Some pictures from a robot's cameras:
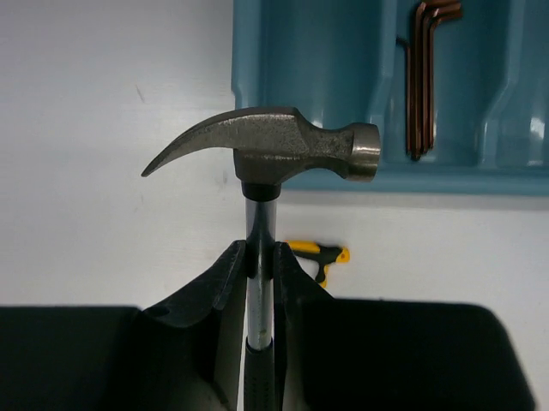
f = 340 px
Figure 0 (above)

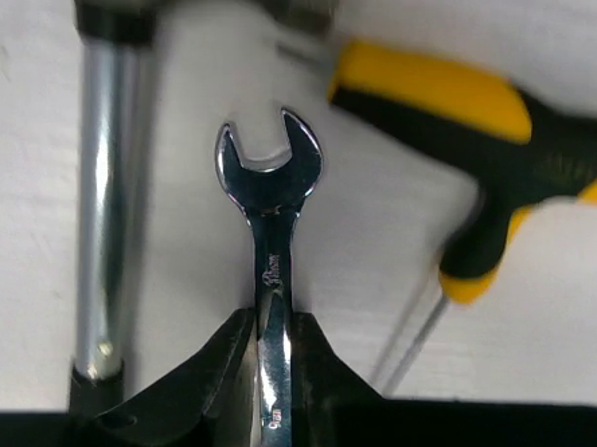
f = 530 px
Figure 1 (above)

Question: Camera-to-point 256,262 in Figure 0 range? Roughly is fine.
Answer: 14 centimeters.

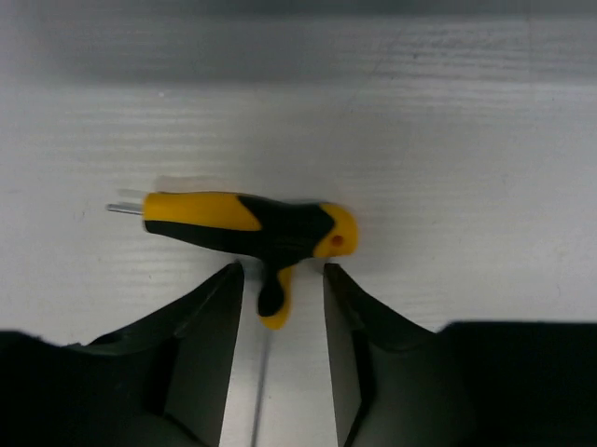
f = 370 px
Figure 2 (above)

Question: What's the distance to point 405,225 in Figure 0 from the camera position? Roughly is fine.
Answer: 40 centimeters.

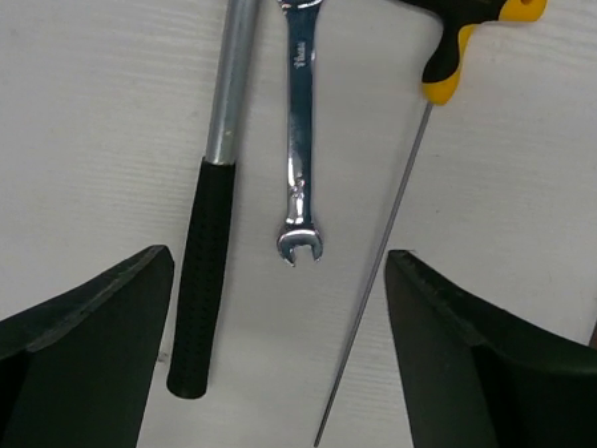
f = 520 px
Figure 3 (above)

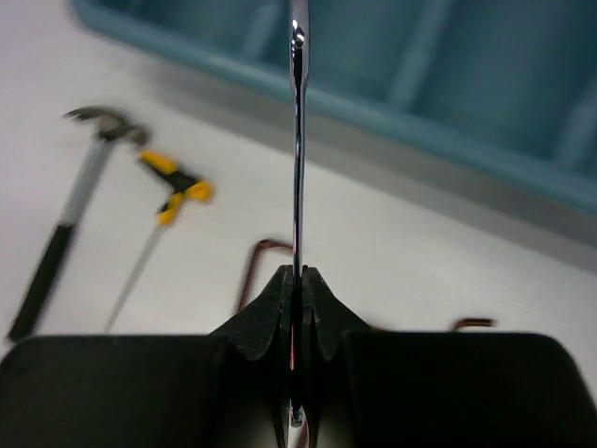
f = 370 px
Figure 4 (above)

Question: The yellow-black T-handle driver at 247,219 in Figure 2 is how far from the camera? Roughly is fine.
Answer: 13 centimeters.

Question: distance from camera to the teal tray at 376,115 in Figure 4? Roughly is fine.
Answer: 23 centimeters.

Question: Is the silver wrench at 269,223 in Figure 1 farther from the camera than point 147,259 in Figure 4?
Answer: Nope.

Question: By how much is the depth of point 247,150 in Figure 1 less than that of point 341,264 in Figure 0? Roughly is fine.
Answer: 27 centimeters.

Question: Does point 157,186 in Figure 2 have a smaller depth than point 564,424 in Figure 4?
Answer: Nope.

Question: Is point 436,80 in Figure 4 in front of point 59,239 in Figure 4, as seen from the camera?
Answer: Yep.

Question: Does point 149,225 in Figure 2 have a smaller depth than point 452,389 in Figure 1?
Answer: Yep.

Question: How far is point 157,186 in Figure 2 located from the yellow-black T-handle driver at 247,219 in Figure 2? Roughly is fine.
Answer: 4 centimeters.

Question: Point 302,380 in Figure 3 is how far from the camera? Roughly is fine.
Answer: 27 centimeters.

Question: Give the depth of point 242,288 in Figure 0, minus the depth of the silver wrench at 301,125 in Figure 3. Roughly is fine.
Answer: -9 centimeters.

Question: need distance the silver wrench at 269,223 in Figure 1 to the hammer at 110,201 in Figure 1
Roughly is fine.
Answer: 4 centimeters.

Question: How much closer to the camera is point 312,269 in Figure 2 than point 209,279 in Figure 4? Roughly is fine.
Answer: 18 centimeters.

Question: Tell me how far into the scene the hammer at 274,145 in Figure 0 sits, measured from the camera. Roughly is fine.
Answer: 11 centimeters.

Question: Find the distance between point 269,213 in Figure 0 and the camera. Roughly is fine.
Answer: 13 centimeters.

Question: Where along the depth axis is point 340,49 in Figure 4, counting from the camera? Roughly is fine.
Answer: 32 centimeters.

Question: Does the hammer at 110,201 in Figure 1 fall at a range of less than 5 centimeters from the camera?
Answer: Nope.

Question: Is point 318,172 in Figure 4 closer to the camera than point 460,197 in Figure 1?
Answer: Nope.

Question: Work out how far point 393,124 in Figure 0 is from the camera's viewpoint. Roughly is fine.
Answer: 38 centimeters.

